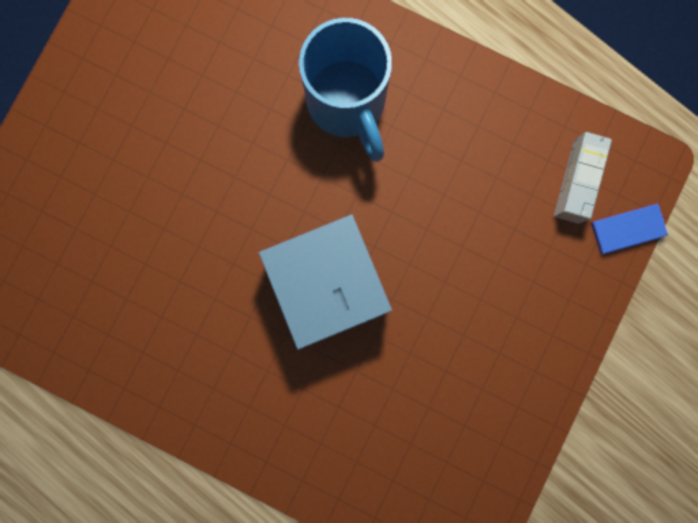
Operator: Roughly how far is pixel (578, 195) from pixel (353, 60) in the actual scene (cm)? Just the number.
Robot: 22.1
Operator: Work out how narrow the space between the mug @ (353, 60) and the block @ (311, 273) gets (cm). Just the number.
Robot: 4.9
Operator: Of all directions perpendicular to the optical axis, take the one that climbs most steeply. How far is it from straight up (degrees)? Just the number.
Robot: 85
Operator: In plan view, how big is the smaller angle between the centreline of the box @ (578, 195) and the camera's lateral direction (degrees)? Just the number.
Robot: 74
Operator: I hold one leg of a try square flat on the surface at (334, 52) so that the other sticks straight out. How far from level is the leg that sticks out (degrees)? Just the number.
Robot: 0
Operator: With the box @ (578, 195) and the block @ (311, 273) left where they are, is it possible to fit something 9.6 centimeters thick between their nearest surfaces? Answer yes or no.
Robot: yes
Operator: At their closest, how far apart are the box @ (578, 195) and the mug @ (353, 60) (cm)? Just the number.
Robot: 15.4
